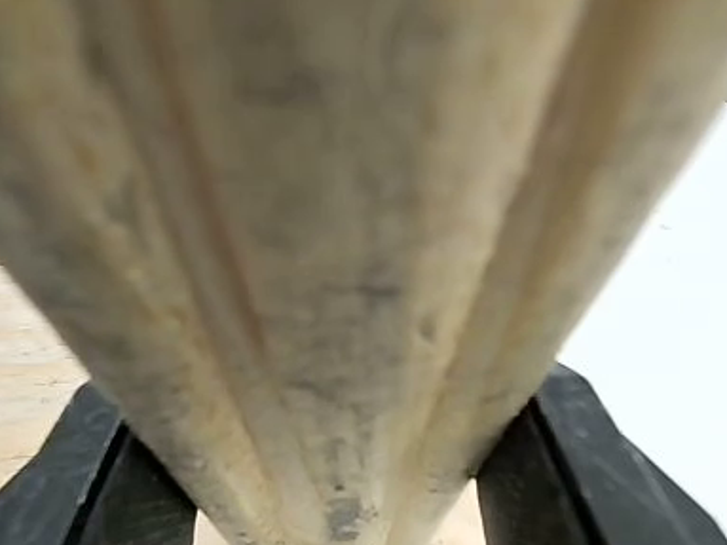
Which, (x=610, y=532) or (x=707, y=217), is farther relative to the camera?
(x=707, y=217)

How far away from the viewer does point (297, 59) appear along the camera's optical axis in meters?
0.035

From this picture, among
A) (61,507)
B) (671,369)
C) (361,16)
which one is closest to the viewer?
(361,16)

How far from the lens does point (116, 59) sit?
0.036 meters

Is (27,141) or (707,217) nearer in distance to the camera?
(27,141)

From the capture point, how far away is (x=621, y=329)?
201 millimetres

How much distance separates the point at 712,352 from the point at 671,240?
53 mm

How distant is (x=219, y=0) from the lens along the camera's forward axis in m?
0.034

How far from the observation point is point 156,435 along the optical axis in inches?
2.30

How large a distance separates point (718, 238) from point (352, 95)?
9.35 inches

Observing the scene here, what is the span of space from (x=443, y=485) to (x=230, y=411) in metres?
0.034

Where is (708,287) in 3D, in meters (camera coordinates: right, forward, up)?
(0.124, 0.214, -0.006)

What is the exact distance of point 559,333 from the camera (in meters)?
0.055

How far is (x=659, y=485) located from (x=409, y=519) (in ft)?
0.133

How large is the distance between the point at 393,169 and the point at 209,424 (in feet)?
0.111

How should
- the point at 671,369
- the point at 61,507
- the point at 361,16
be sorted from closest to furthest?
the point at 361,16 < the point at 61,507 < the point at 671,369

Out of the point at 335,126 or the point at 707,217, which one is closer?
the point at 335,126

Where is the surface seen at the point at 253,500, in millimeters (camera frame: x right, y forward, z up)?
(-14, 73, -30)

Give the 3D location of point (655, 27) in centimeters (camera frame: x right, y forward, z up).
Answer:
(1.8, 3.8, 1.5)

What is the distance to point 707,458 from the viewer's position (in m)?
0.169

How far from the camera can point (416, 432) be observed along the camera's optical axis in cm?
6.4

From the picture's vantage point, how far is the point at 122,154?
41 mm

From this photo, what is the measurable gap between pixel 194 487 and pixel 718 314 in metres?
0.200
